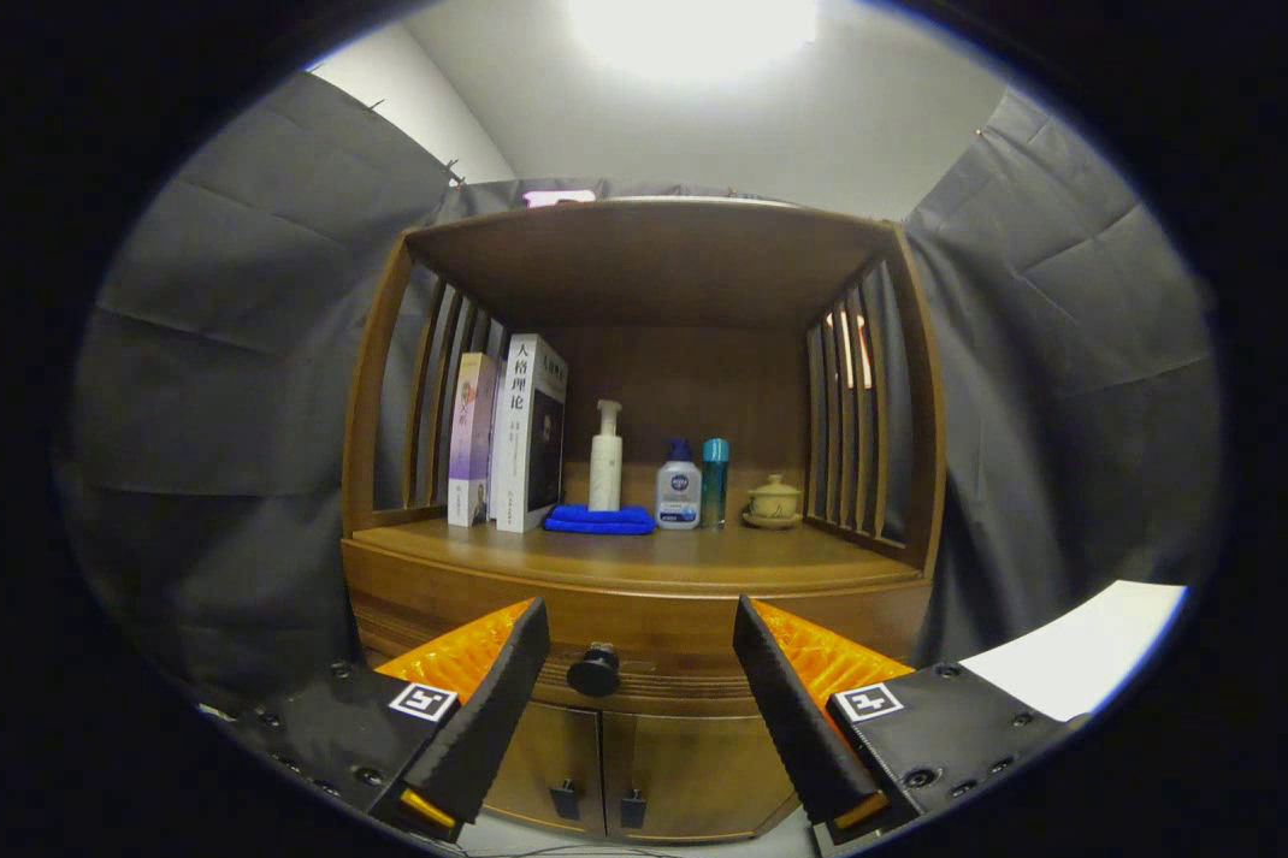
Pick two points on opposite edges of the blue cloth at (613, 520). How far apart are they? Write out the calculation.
Real size ≈ 14.6 cm
Opposite edges: (547, 519), (653, 521)
Size in pixels = √((653 − 547)² + (521 − 519)²) = 106 px
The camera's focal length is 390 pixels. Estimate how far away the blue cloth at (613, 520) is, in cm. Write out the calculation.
Distance from the camera = focal length × real size ÷ size in pixels = 390 × 14.6 ÷ 106 = 53.7 cm
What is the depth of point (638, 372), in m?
0.731
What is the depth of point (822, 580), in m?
0.286
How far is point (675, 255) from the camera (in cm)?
44.6
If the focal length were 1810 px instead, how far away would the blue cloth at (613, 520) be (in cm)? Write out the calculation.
Distance from the camera = focal length × real size ÷ size in pixels = 1810 × 14.6 ÷ 106 = 249.3 cm
